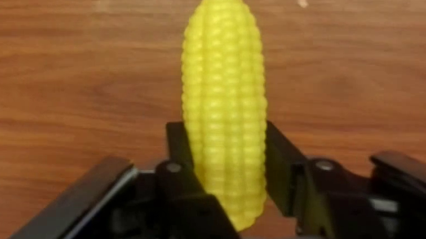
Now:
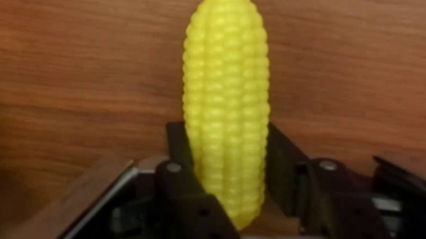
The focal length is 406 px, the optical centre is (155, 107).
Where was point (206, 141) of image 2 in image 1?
moved
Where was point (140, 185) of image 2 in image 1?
on the gripper
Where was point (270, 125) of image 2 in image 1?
on the gripper
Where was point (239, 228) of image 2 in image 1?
on the gripper
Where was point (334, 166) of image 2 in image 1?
on the gripper
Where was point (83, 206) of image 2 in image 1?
on the gripper
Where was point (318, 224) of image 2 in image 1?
on the gripper
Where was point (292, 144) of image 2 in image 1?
on the gripper
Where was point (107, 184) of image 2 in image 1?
on the gripper
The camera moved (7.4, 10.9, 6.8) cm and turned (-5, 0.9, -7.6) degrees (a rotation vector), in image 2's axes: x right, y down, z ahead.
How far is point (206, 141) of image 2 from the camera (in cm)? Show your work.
Match in image 1: it moved, so can't triangulate
Depth ≈ 14.8 cm
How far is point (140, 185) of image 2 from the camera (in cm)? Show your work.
Match in image 1: it moves with the camera, so can't triangulate
Depth ≈ 12.6 cm
